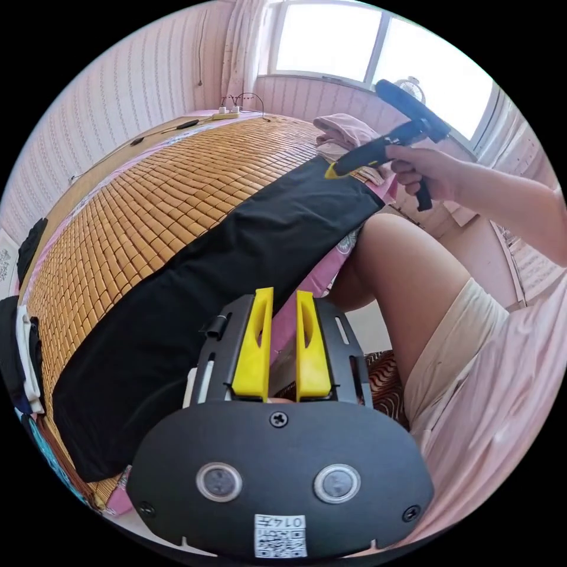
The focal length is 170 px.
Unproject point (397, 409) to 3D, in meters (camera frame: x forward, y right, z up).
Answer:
(0.217, 0.207, -0.222)

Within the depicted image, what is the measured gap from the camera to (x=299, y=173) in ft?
1.381

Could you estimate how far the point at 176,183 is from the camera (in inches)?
15.07

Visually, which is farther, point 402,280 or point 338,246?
point 338,246

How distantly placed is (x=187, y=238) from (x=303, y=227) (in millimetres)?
241

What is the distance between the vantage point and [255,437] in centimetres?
4.0

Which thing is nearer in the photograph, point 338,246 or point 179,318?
point 179,318

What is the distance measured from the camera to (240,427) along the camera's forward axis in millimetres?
43

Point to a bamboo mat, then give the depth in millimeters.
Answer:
[165,189], 372 millimeters

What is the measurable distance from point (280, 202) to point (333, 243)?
0.154 m

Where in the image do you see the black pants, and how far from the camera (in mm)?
(207, 283), 250 mm

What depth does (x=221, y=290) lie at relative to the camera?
248mm

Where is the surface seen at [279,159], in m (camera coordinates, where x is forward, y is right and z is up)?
(0.463, -0.021, 0.437)

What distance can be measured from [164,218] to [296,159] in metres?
0.462

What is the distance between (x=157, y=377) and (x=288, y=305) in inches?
9.47

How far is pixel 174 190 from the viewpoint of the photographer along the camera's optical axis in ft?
1.206

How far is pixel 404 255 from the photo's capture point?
268mm

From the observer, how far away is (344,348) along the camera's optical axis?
0.078 m

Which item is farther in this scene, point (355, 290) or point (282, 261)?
point (355, 290)
